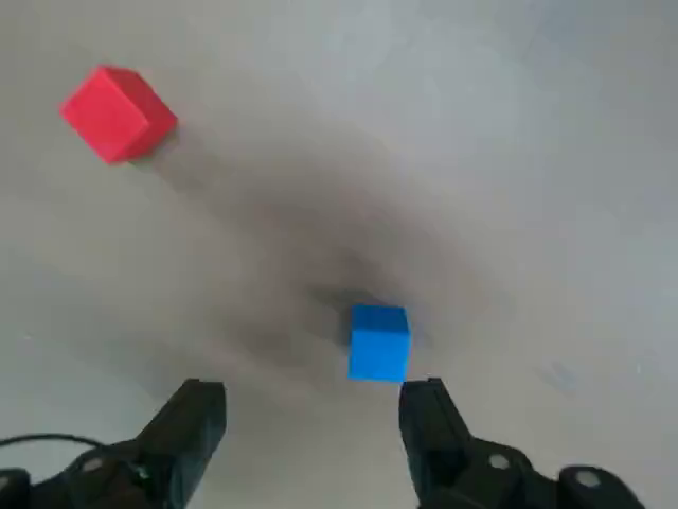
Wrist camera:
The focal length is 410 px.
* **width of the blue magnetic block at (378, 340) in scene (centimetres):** 3.7
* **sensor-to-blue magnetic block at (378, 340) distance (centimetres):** 24.5
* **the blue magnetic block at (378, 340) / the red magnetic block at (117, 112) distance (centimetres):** 18.6
